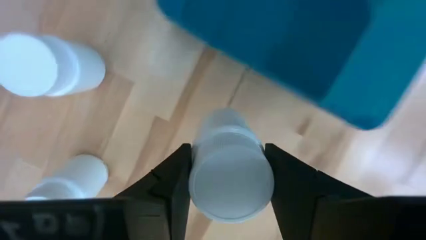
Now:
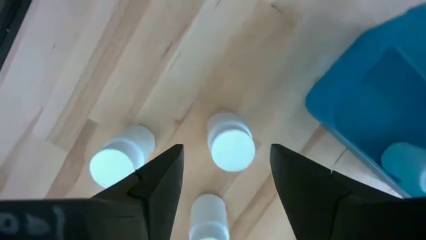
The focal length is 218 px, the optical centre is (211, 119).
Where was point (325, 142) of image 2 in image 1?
[215, 71]
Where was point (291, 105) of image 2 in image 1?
[161, 27]
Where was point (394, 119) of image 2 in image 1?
[293, 32]
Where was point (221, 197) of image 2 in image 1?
[100, 156]
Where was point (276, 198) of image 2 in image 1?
[171, 150]
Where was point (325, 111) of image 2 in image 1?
[206, 30]
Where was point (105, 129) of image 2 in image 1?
out of view
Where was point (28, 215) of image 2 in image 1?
on the gripper
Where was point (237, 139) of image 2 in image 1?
[27, 47]
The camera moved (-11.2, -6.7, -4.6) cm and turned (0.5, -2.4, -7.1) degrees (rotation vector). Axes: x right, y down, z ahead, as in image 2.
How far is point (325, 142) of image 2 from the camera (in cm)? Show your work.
In image 1: (215, 71)
Lens distortion: small
Without the rotation = (215, 71) rotated by (-0.5, 2.4, 7.1) degrees = (230, 74)
Shift in x = 230 - 325 = -95 px
Pixels from centre = 230 - 211 = 19 px
Depth = (focal length * move right - pixels from centre * move ahead) / shift = (218 * (-11.2) - 19 * (-4.6)) / (-95) = (-2441.6 - (-87.4)) / (-95) = -2354.2 / (-95) = 24.8 cm
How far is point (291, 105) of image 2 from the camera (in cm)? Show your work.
In image 1: (161, 27)
Lens distortion: small
Without the rotation = (161, 27) rotated by (-0.5, 2.4, 7.1) degrees = (182, 25)
Shift in x = 182 - 291 = -109 px
Pixels from centre = 182 - 211 = -29 px
Depth = (focal length * move right - pixels from centre * move ahead) / shift = (218 * (-11.2) - (-29) * (-4.6)) / (-109) = (-2441.6 - 133.4) / (-109) = -2575 / (-109) = 23.6 cm
